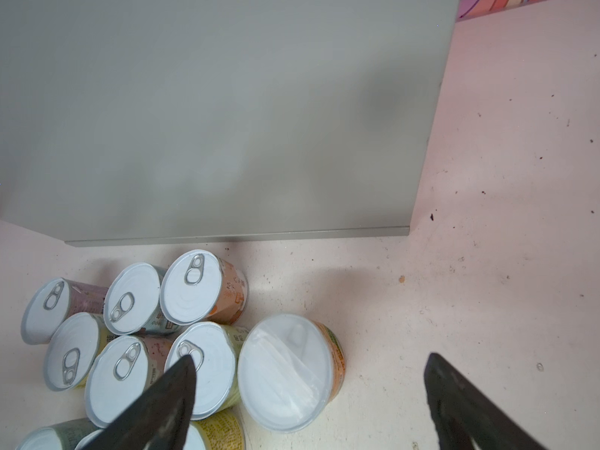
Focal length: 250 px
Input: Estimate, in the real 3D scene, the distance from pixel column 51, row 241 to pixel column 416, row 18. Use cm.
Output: About 63.0 cm
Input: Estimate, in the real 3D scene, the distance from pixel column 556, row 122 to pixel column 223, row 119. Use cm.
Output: About 37.3 cm
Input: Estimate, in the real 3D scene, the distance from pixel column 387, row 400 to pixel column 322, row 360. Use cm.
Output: About 10.3 cm
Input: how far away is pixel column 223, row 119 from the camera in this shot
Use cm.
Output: About 15.7 cm
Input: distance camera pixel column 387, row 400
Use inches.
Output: About 9.2 in
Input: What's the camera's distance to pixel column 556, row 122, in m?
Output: About 0.285 m
